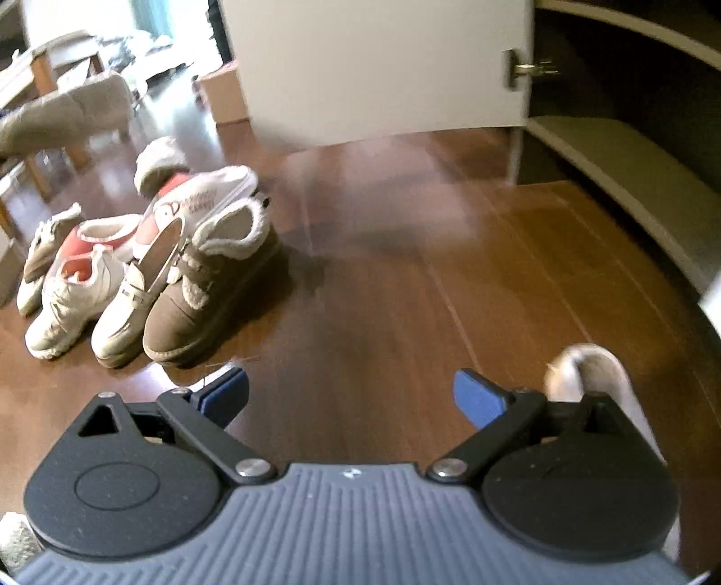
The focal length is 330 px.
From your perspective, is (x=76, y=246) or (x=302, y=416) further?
(x=76, y=246)

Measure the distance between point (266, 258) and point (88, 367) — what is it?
0.320 m

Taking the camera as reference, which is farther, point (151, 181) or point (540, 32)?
point (151, 181)

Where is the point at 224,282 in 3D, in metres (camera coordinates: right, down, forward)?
(-0.149, -0.013, 0.372)

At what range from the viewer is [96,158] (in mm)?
1157

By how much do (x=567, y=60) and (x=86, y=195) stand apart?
1.329 m

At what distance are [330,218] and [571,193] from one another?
0.429m

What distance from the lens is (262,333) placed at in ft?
1.257

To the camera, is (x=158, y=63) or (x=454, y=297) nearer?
(x=454, y=297)

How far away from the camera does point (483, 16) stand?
0.999ft

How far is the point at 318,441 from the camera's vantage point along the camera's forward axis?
0.963ft

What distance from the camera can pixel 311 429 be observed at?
30.2 centimetres

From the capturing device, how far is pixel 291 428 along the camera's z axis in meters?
0.305

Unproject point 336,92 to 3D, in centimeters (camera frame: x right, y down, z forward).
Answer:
(-2.2, -25.6, 37.7)

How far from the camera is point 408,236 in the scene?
1.518 feet

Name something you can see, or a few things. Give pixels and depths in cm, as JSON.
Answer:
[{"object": "cabinet shelf", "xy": [621, 149], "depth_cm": 35.2}, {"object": "floor", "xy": [405, 279], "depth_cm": 41.0}, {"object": "boot", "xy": [211, 293], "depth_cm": 36.1}, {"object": "box", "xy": [225, 96], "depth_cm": 89.5}]

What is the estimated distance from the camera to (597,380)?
0.261 m

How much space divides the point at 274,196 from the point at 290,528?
59.4cm
